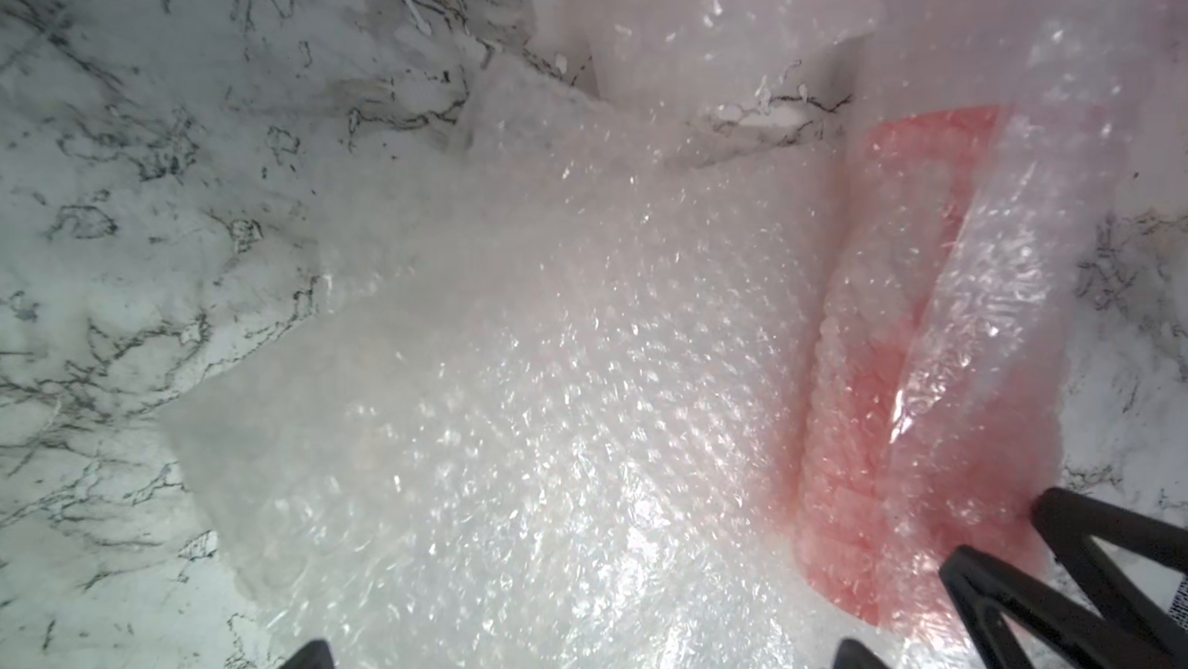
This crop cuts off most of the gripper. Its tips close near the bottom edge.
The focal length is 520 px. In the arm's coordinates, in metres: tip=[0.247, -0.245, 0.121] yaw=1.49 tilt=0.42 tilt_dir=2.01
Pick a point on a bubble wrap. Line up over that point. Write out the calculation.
Bubble wrap: at (490, 475)
Where the gripper would land: (466, 446)
Error right in the picture: about 0.009 m
Error up in the picture: about -0.012 m
Picture right, in the arm's axes = (cos(yaw), sin(yaw)) = (cos(1.49), sin(1.49)) = (0.081, 0.997)
Picture up, in the arm's axes = (-sin(yaw), cos(yaw)) = (-0.997, 0.081)
Move = error right * picture right + error up * picture up = 0.009 * (0.081, 0.997) + (-0.012) * (-0.997, 0.081) = (0.013, 0.008) m
New position = tip + move = (0.247, -0.245) + (0.013, 0.008) = (0.260, -0.237) m
Length of the move = sqrt(0.013^2 + 0.008^2) = 0.015 m
Lined up before the move (within 0.02 m)? 0.015 < 0.02, so yes
